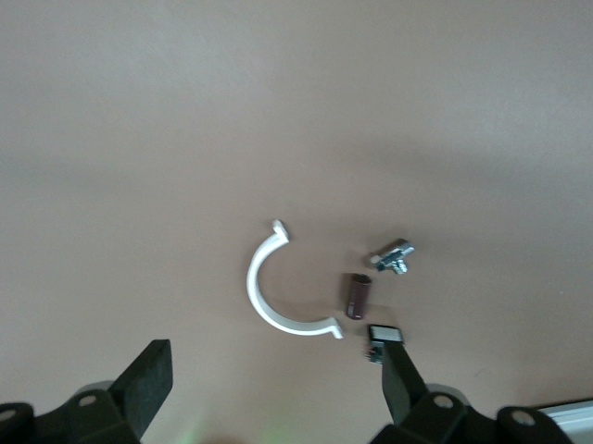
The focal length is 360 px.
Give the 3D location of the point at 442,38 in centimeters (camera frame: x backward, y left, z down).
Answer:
(-42.2, -16.9, -22.3)

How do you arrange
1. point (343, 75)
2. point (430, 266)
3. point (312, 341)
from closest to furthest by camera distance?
point (343, 75) < point (430, 266) < point (312, 341)

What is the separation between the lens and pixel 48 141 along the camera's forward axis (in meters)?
0.471

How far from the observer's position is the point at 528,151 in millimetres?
462

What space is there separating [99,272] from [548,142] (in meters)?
0.648

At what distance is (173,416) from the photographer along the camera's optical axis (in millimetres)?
620

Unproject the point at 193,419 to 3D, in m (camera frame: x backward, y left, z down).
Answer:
(-0.622, 0.185, 0.338)

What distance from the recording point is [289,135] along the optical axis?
18.20 inches

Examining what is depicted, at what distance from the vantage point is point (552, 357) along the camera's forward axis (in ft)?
1.847

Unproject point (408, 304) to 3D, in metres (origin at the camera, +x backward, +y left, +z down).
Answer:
(-0.538, -0.163, 0.119)

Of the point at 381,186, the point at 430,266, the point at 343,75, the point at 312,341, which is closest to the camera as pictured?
the point at 343,75

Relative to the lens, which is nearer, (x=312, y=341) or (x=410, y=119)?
(x=410, y=119)

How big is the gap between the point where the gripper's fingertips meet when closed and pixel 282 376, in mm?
462

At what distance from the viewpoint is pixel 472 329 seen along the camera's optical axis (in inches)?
21.66

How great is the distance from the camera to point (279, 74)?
0.439 m

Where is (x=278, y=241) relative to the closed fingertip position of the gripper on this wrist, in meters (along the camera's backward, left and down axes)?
(-0.329, 0.018, -0.040)

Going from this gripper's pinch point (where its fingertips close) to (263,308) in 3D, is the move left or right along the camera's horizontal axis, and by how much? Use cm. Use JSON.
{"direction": "left", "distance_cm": 4.2}

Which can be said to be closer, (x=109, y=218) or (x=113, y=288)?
(x=109, y=218)

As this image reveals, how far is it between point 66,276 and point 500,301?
653mm

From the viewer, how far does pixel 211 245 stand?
1.689 feet

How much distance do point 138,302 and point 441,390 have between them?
0.523m

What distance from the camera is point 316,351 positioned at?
0.569m

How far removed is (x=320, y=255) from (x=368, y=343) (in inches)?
6.62

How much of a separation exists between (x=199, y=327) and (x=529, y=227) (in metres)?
0.506

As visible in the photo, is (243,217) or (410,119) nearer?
(410,119)

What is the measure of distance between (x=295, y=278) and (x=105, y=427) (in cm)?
44.2

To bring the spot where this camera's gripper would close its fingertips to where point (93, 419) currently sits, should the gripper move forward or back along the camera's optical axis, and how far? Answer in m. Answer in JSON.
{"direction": "back", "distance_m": 0.068}
